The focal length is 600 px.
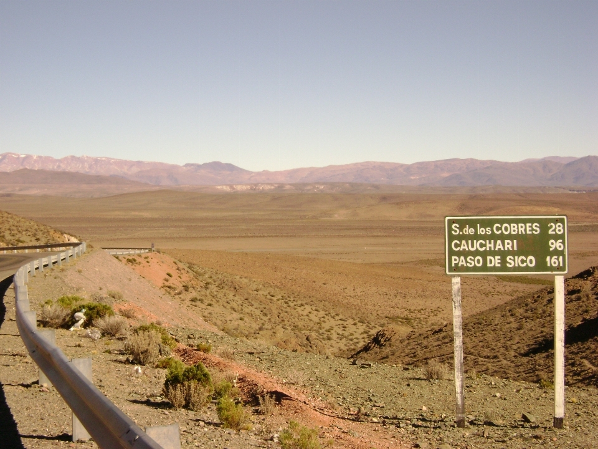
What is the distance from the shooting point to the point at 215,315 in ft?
89.8

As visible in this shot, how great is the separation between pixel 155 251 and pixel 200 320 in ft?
47.8

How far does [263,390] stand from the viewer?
343 inches

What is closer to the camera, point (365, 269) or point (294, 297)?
point (294, 297)

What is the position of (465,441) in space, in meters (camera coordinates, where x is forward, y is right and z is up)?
(7.86, 2.20, -2.85)

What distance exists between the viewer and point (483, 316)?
18.0m

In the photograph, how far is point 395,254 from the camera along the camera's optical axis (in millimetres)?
62875

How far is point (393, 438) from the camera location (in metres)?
7.77

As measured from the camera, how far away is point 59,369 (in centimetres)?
466

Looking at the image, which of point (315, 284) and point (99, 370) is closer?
point (99, 370)

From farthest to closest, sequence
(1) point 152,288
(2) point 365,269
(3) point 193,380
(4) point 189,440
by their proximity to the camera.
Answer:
1. (2) point 365,269
2. (1) point 152,288
3. (3) point 193,380
4. (4) point 189,440

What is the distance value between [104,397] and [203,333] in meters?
11.9

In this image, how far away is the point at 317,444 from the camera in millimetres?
6242

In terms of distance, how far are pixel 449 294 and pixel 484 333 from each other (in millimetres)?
23177

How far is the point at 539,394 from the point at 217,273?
2935 cm

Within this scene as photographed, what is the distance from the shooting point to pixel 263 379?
9859mm

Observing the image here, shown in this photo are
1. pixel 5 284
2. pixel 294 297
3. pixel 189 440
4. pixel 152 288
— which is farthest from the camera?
pixel 294 297

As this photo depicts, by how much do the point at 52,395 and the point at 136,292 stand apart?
62.9ft

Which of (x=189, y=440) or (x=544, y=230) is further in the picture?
(x=544, y=230)

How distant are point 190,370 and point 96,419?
12.5ft

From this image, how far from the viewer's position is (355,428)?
807 cm

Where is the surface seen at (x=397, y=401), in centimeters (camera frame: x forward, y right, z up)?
(980, 162, -290)

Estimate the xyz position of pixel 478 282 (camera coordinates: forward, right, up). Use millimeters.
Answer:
(43656, 13153, -4217)
